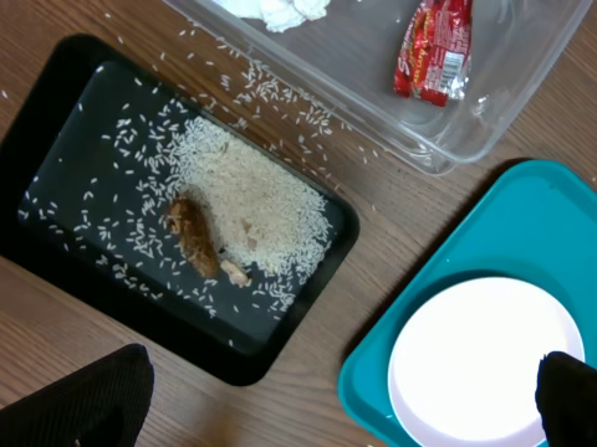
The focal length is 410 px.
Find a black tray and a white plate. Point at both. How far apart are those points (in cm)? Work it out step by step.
Black tray: at (54, 154), depth ~ 34.4 cm
White plate: at (476, 337), depth ~ 38.8 cm
Difference in the image plane ~ 41.3 cm
Depth difference = 38.8 - 34.4 = 4.4 cm
Straight-line distance = sqrt(difference in the image plane**2 + depth difference**2) = sqrt(41.3**2 + 4.4**2) = 41.5 cm
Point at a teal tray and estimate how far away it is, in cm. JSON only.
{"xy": [542, 235], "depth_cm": 38.0}
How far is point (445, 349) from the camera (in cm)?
38.7
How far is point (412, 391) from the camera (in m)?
0.391
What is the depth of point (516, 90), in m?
0.361
